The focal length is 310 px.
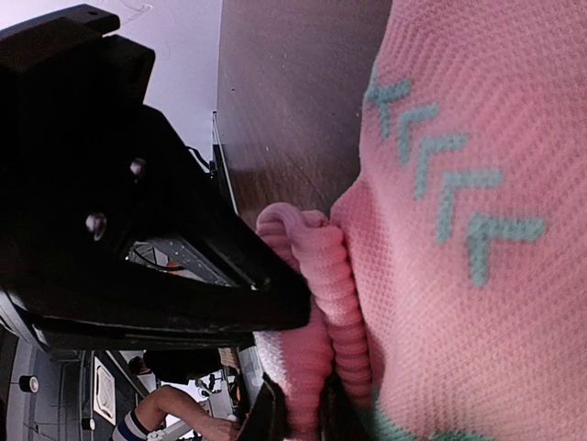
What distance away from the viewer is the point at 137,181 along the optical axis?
73mm

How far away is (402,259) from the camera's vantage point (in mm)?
64

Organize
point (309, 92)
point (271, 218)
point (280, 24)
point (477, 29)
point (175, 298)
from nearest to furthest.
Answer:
point (477, 29)
point (175, 298)
point (271, 218)
point (309, 92)
point (280, 24)

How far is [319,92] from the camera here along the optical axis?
0.372 feet

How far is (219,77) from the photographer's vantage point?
1.607 ft

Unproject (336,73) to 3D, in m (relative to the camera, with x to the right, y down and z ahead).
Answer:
(0.013, -0.050, 0.099)

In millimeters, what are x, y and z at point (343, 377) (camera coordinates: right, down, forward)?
(13, 44, 78)

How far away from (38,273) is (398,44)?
8.4 centimetres

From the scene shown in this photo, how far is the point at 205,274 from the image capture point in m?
0.098

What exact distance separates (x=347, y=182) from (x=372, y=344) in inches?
2.03

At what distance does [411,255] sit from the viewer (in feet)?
0.200

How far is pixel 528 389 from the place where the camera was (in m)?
0.037

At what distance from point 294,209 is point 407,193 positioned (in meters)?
0.036

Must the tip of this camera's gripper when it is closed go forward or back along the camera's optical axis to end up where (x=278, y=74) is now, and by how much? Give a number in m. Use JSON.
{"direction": "forward", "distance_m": 0.071}

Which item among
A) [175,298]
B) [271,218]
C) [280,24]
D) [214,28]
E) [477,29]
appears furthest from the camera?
[214,28]

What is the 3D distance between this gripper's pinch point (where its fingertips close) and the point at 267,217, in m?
0.056

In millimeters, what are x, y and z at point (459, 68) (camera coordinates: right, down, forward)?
(29, -27, 46)

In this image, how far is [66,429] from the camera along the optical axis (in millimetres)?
1812

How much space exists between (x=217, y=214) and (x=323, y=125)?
5.5 cm

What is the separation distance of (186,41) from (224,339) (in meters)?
0.563

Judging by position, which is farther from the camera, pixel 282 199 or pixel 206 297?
pixel 282 199

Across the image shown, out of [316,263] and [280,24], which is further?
[280,24]

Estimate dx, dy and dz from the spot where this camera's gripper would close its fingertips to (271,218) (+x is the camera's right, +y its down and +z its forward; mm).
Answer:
(-10, -55, 1)

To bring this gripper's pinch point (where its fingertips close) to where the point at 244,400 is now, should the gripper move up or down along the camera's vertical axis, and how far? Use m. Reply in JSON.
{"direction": "down", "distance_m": 0.275}

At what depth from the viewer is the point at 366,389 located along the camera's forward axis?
7.6 centimetres

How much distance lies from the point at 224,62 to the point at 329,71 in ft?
1.227

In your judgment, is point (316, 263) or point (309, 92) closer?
point (316, 263)
